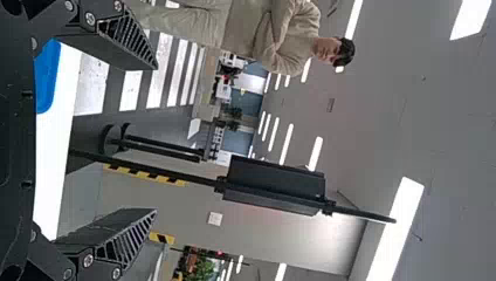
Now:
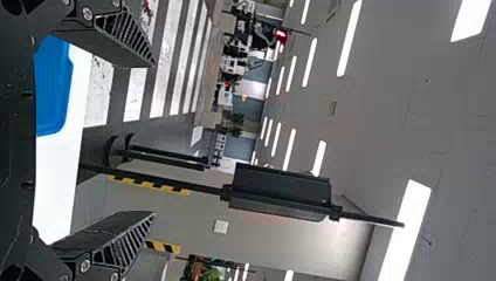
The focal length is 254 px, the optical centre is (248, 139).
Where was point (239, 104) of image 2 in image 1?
[237, 98]
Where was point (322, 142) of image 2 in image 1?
[319, 138]
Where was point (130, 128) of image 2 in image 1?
[126, 117]
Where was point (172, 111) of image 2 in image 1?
[170, 102]
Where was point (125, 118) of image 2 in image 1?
[121, 108]
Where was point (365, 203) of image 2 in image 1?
[359, 199]
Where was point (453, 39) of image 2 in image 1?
[452, 37]
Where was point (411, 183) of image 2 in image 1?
[404, 180]
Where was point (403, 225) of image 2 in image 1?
[394, 221]
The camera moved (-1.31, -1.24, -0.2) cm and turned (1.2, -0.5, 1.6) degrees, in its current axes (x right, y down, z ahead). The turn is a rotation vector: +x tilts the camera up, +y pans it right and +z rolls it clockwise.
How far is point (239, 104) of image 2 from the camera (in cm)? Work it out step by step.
Same point in image 1: (237, 98)
Lens distortion: small
With the camera's turn undone = (237, 98) rotated by (-1.2, 0.5, -1.6) degrees = (238, 104)
Parallax in x = 238 - 239 = -1 px, too small to triangulate
Depth by eye ≈ 909.3 cm
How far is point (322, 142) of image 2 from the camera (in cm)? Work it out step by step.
Same point in image 1: (319, 138)
Lens distortion: small
With the camera's turn undone = (319, 138) rotated by (-1.2, 0.5, -1.6) degrees = (321, 141)
Parallax in x = 321 - 322 = -1 px, too small to triangulate
Depth by eye ≈ 438.1 cm
